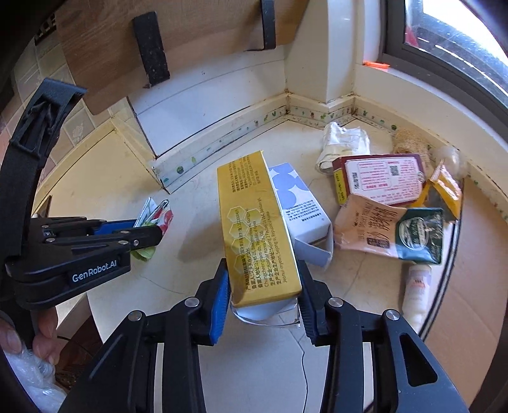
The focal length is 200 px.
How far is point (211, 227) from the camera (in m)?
0.206
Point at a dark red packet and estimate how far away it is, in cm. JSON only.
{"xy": [381, 181], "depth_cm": 17.0}
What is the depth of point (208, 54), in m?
0.169
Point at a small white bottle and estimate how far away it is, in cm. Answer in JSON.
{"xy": [416, 289], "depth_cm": 12.1}
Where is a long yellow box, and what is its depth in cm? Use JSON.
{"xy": [257, 229], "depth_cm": 11.9}
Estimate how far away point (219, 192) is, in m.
0.143
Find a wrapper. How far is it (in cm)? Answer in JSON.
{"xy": [152, 219], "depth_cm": 17.5}
